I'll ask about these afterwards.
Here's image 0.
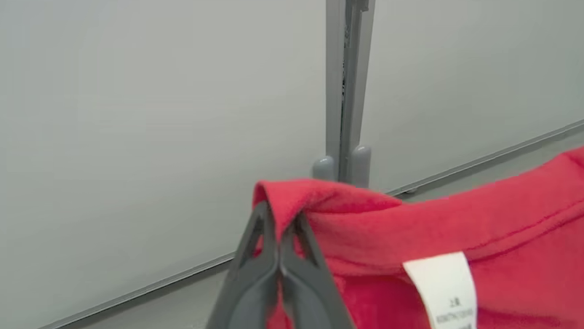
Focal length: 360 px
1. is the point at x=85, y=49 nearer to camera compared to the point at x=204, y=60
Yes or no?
yes
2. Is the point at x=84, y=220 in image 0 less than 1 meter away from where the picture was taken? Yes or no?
yes
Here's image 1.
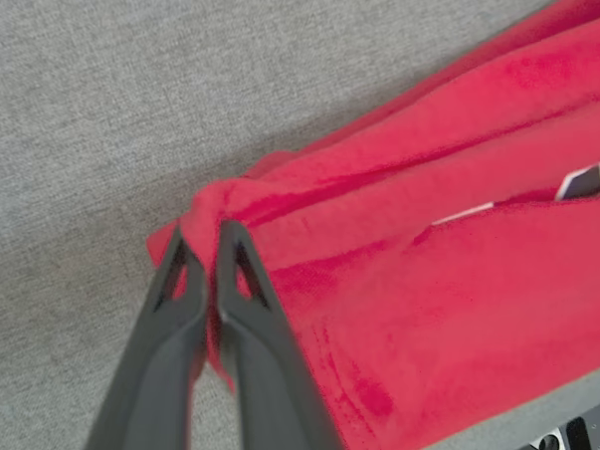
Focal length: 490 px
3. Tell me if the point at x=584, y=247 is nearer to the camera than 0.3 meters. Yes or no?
yes
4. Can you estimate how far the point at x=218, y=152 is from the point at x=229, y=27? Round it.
0.04 meters
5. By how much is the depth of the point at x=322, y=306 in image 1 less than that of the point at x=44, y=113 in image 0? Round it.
0.20 meters
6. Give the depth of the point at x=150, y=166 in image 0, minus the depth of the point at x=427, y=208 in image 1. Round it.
0.29 meters
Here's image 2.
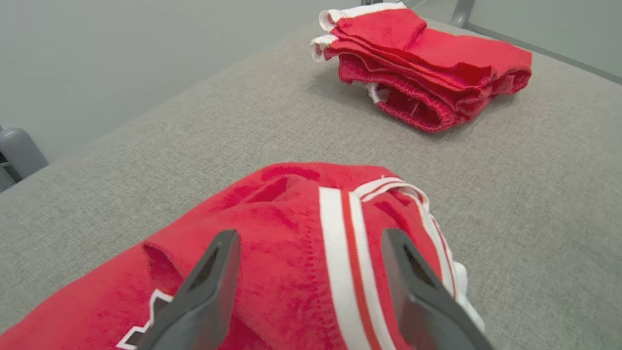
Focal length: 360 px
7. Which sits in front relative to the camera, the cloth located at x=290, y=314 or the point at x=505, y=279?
the cloth located at x=290, y=314
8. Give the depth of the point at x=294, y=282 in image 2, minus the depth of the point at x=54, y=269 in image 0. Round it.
-0.37 meters
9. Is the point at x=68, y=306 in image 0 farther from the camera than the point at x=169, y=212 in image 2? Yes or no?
yes
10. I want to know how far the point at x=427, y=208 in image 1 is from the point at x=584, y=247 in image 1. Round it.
0.07 meters
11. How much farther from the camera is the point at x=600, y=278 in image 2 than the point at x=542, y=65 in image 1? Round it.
0.05 meters
